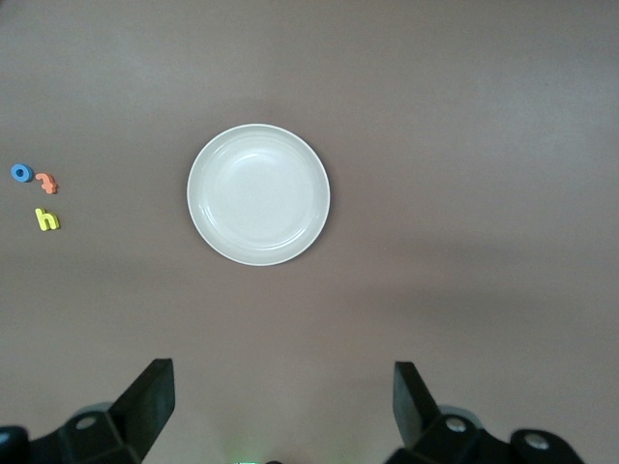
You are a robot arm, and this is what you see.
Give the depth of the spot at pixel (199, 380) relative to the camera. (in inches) 24.4in from the camera.
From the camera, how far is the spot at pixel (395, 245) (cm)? Its depth is about 56.3cm.
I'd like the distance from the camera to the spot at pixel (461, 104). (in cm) Somewhere near 51.5cm.
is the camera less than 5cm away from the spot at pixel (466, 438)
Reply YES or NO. NO.
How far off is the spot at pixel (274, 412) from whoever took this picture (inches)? The depth is 24.9in.
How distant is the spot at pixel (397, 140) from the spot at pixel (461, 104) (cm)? Close to 9.9cm.
